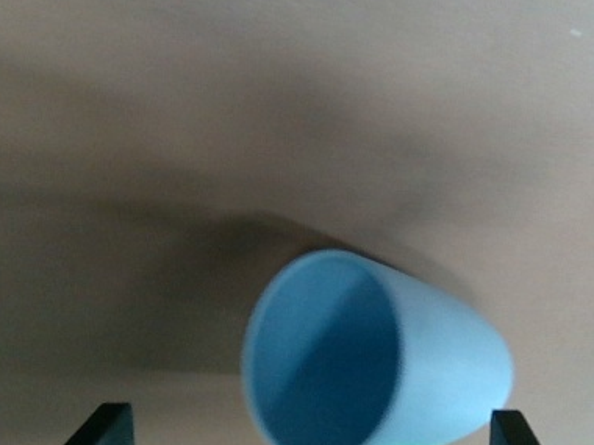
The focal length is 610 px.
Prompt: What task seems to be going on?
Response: Picking up a cup

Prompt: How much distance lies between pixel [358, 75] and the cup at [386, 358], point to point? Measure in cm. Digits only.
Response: 14.1

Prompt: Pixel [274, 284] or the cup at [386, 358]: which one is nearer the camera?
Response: pixel [274, 284]

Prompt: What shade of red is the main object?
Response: It isn't red; it is light blue.

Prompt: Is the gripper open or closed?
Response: The gripper is open.

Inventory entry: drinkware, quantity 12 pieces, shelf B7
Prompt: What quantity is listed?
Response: 12 pieces

